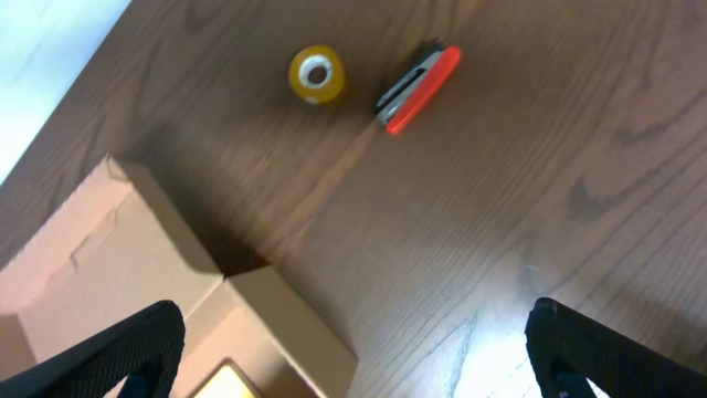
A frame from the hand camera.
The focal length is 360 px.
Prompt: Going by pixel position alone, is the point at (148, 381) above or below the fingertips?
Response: Below.

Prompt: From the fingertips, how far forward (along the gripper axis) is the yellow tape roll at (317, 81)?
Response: 33.4 cm.

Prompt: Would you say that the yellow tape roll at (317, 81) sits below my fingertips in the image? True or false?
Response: False.

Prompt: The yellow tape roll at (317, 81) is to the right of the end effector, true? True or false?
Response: False.

